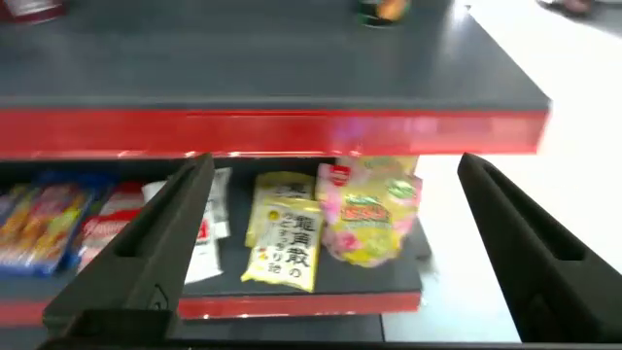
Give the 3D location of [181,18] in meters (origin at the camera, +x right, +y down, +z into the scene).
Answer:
(-0.158, -0.193, 0.386)

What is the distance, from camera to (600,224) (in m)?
1.337

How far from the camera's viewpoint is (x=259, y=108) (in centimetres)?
26.0

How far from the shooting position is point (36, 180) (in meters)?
0.705

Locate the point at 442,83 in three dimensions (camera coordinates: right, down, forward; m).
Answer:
(0.120, -0.085, 0.290)

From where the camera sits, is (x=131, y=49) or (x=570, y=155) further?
(x=570, y=155)

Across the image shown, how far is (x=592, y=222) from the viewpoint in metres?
1.344

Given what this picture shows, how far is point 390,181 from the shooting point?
0.524 meters

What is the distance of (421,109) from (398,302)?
455 mm

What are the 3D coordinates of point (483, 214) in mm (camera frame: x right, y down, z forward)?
(58, 13, 108)

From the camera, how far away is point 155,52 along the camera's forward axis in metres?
0.323

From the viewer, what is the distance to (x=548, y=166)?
1530 millimetres

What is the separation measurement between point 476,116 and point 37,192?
83.6cm

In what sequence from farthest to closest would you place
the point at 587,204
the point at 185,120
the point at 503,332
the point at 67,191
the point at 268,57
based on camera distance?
the point at 587,204 > the point at 503,332 > the point at 67,191 > the point at 268,57 > the point at 185,120

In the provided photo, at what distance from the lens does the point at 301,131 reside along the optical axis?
265 millimetres

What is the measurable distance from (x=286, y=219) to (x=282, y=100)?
0.423 metres

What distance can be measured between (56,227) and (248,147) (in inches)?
23.35

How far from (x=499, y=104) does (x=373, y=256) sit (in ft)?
1.314

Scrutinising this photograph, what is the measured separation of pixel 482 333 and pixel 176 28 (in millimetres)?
1206

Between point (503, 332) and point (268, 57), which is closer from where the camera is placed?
point (268, 57)

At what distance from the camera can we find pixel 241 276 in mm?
597

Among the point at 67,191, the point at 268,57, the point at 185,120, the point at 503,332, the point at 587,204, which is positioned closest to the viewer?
the point at 185,120

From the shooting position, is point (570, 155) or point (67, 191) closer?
point (67, 191)
